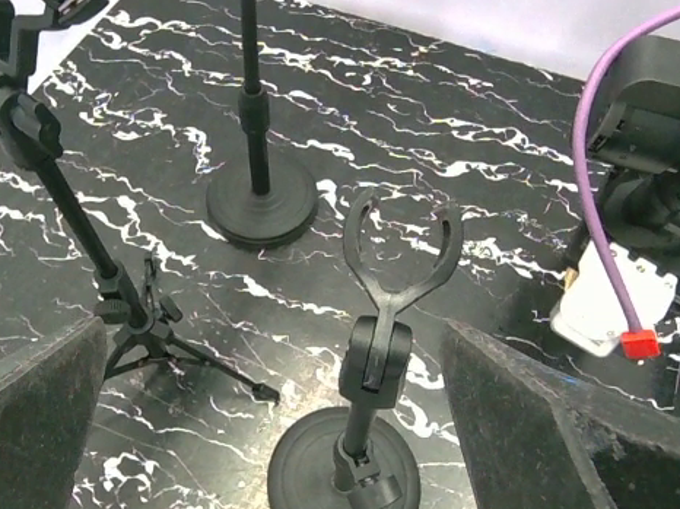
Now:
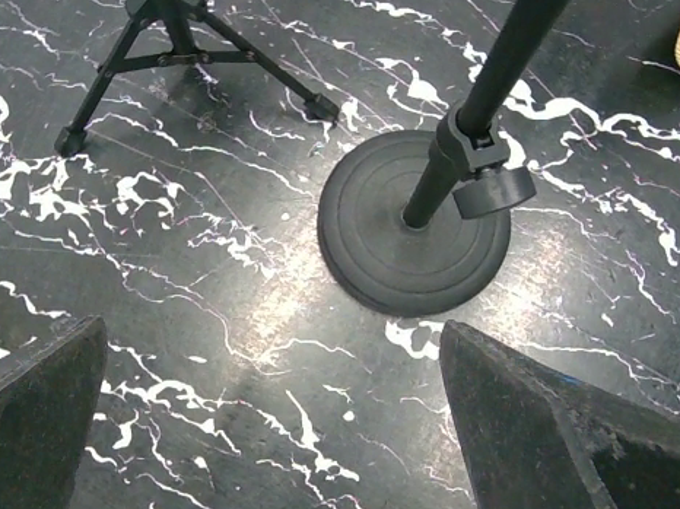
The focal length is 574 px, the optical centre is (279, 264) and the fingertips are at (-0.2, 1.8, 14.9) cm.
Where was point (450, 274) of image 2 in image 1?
out of view
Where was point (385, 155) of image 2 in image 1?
[316, 431]
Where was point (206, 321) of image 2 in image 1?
out of view
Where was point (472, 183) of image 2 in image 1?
[359, 489]
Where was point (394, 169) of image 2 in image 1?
[323, 443]
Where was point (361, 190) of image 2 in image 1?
[299, 461]
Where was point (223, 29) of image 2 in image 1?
[187, 348]
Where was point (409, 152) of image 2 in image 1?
[334, 428]
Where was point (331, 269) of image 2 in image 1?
out of view
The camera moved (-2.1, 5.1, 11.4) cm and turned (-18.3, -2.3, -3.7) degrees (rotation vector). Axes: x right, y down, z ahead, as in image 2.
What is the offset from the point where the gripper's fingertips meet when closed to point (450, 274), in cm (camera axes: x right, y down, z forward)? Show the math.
In image 1: out of view, so can't triangulate
Depth ≈ 33.3 cm
Right of the camera = (x − centre x) × depth ÷ focal length = (450 − 279) × 33.3 ÷ 574 = 9.9 cm
Down from the camera = (y − centre y) × depth ÷ focal length = (274 − 264) × 33.3 ÷ 574 = 0.6 cm
From the fingertips = (right, down, depth) − fingertips = (9.9, 0.6, 33.3) − (-0.2, 1.8, 14.9) = (10.1, -1.2, 18.4) cm
If I closed now, would that point be between the fingertips? no
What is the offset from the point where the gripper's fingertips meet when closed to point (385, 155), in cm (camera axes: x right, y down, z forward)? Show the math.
In image 1: (316, 431)
Lens distortion: small
With the camera's turn undone = (316, 431) rotated by (18.3, 2.3, 3.7) degrees = (333, 246)
Disparity in y = 246 − 155 = 91 px
Pixels from centre = 246 − 264 = -18 px
Depth = (focal length × move down − pixels from centre × move ahead) ÷ disparity = (574 × 5.1 − (-18) × 11.4) ÷ 91 = (2927.4 − (-205.2)) ÷ 91 = 3132.6 ÷ 91 = 34.4 cm
Right of the camera = (x − centre x) × depth ÷ focal length = (385 − 279) × 34.4 ÷ 574 = 6.4 cm
Down from the camera = (y − centre y) × depth ÷ focal length = (155 − 264) × 34.4 ÷ 574 = -6.5 cm
From the fingertips = (right, down, depth) − fingertips = (6.4, -6.5, 34.4) − (-0.2, 1.8, 14.9) = (6.6, -8.3, 19.5) cm
If I closed now, would that point be between the fingertips? no
